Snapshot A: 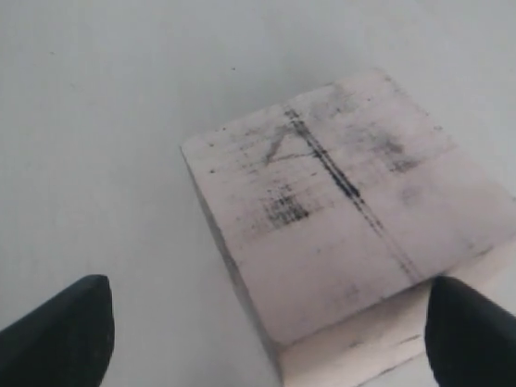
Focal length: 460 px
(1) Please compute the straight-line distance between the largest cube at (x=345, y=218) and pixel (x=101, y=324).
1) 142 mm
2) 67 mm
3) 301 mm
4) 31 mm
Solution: 2) 67 mm
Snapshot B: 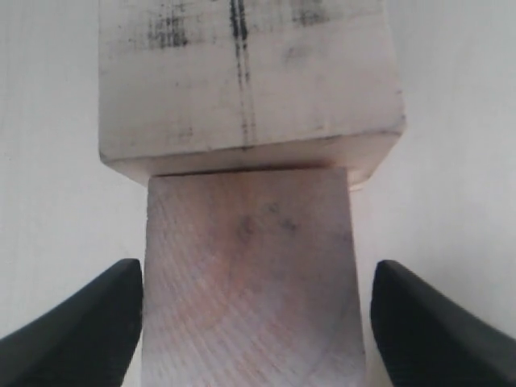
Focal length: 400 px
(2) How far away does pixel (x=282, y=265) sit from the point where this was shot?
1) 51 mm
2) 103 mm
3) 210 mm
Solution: 2) 103 mm
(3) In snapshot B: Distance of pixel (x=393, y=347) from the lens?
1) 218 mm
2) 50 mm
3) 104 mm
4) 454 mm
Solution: 3) 104 mm
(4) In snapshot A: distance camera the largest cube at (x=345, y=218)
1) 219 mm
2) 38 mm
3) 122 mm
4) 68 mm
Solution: 3) 122 mm
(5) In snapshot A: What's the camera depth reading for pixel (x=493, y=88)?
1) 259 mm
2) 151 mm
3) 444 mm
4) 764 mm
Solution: 1) 259 mm
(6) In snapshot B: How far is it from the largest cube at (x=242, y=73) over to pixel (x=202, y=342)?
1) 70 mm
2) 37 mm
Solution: 1) 70 mm
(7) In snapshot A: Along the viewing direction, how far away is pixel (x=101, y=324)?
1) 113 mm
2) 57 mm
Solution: 1) 113 mm
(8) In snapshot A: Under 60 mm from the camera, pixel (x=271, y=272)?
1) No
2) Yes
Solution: 1) No
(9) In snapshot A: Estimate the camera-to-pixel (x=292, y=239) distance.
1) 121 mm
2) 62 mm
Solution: 1) 121 mm
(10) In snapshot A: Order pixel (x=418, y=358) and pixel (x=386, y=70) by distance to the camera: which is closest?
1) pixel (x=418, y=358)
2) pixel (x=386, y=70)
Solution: 1) pixel (x=418, y=358)
